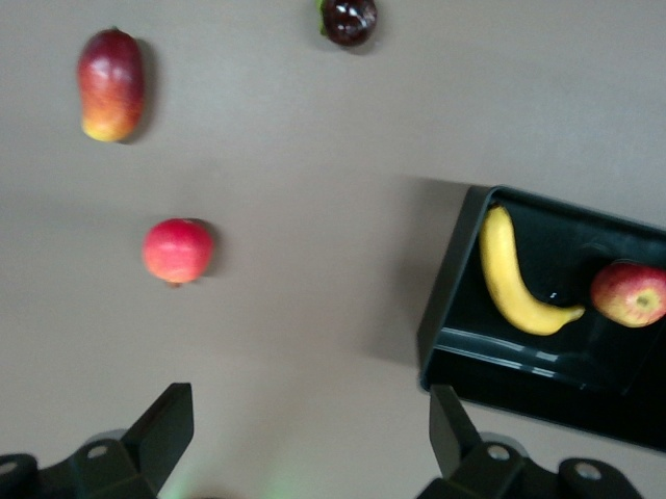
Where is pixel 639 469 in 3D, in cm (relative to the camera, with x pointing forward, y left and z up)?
(59.0, -44.5, -31.7)

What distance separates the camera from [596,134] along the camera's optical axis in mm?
467

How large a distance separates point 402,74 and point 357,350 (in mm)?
359

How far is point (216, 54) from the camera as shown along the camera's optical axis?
0.466 m

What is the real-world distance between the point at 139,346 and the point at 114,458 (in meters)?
0.538

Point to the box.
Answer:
(449,312)

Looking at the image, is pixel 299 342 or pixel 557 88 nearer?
pixel 557 88

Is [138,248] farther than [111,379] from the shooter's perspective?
No

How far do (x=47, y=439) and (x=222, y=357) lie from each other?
33.5 cm

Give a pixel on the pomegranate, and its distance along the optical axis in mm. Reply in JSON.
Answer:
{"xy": [178, 251], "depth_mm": 465}

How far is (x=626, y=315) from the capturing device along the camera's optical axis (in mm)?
462

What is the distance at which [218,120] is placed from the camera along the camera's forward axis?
48.6cm

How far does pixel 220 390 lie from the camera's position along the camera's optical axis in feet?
1.945

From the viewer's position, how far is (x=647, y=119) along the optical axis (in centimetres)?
45.9

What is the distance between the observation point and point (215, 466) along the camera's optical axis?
2.076 ft

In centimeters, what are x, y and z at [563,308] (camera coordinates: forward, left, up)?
(51.8, -29.4, -7.0)

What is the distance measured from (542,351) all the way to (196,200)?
0.504m

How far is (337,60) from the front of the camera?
1.513 feet

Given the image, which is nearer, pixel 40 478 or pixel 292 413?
pixel 40 478
